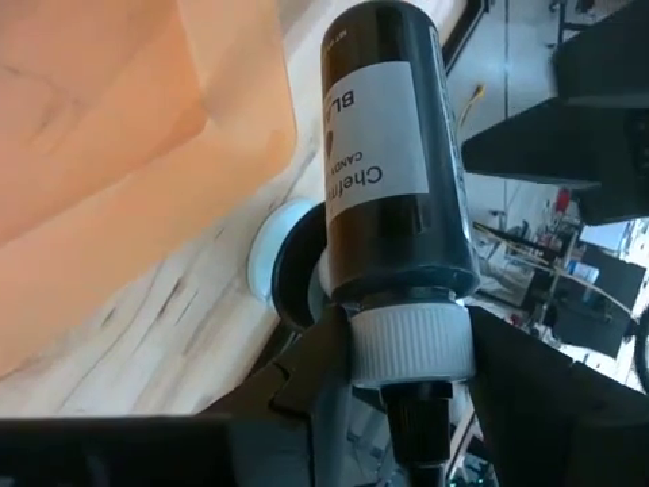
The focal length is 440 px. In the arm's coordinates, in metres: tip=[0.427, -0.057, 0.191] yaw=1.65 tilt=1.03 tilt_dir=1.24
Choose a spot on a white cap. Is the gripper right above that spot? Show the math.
White cap: at (410, 337)
Spot straight below the gripper: (2, 124)
Error right in the image ~ -0.014 m, ignoring height (the point only appears right of the landing spot because of the viewpoint)
Error up in the image ~ 0.014 m, ignoring height (the point only appears below the landing spot because of the viewpoint)
Image right, in the arm's axes = (cos(yaw), sin(yaw)) = (cos(1.65), sin(1.65)) = (-0.079, 0.997)
Image up, in the arm's axes = (-sin(yaw), cos(yaw)) = (-0.997, -0.079)
Move = error right * image right + error up * image up = -0.014 * (-0.079, 0.997) + 0.014 * (-0.997, -0.079) = (-0.013, -0.015) m
New position = tip + move = (0.427, -0.057) + (-0.013, -0.015) = (0.414, -0.072) m
Length of the move = sqrt((-0.013)**2 + (-0.015)**2) = 0.01985 m
Lined up (within 0.02 m)? 0.01985 < 0.02, so yes
